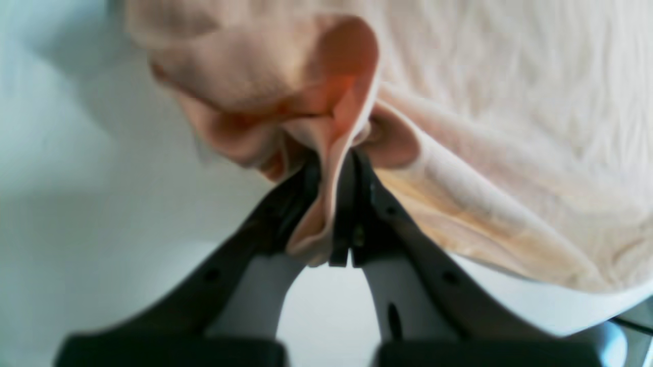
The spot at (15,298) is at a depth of 0.089m.
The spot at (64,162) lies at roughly 0.092m from the camera.
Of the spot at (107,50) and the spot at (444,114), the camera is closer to the spot at (107,50).
